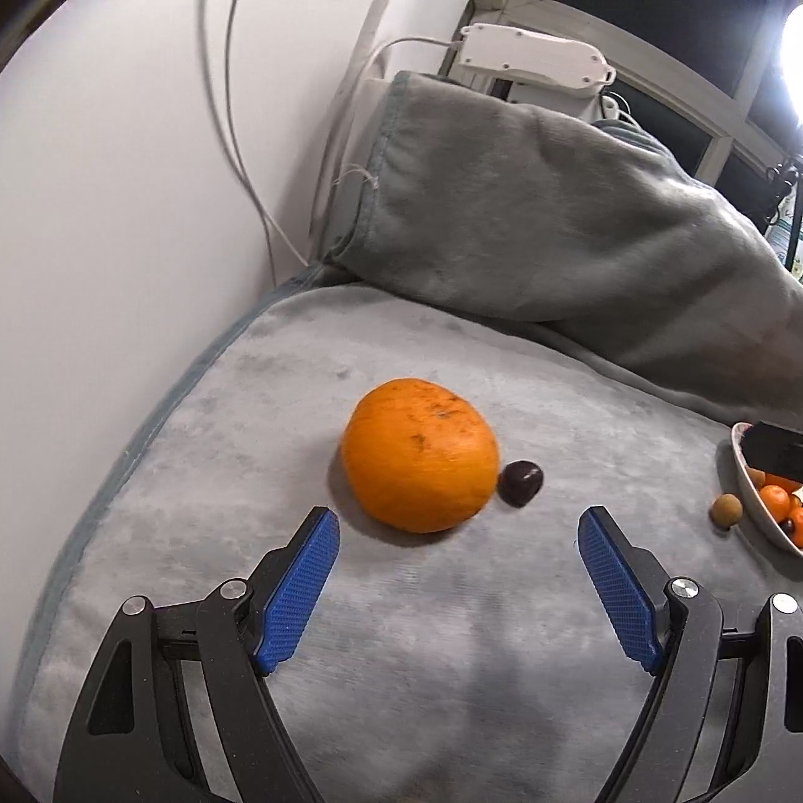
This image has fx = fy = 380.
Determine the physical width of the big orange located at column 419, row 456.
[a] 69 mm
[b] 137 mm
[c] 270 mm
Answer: a
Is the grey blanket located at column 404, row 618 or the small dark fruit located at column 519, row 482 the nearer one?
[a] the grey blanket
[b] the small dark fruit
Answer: a
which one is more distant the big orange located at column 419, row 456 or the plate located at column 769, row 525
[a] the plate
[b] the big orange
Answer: a
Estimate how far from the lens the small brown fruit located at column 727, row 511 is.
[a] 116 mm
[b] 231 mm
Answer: b
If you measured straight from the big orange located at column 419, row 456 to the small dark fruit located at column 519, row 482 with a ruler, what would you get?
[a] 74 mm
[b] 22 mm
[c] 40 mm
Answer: a
